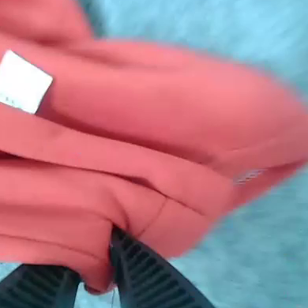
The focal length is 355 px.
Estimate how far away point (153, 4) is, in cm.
13.3
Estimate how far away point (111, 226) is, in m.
0.128
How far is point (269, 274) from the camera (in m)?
0.174
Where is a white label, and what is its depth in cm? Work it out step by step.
Location: (18, 81)
Edges: (9, 105), (30, 63)
Size in the image = sqrt((30 - 9)^2 + (105 - 63)^2) = 47 px
Physical size ≈ 1.6 cm
Depth = focal length * physical size / size in the image = 355 * 1.6 / 47 = 12.1 cm
